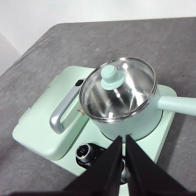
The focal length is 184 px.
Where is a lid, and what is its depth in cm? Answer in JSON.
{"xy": [119, 88], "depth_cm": 34.1}
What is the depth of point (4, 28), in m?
1.38
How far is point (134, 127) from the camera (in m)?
0.34
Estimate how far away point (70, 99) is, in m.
0.41
